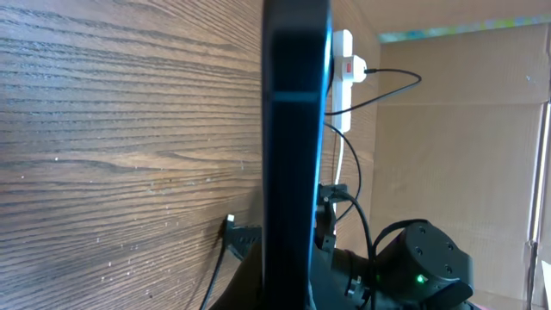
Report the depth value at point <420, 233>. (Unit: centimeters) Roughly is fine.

26 centimeters

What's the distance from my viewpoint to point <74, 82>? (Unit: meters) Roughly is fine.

0.18 meters

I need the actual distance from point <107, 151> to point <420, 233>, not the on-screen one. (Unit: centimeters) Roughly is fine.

27 centimeters

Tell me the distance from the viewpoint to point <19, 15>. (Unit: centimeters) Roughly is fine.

16 centimeters

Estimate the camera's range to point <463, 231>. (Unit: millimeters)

843 millimeters

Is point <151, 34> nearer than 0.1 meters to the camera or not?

no

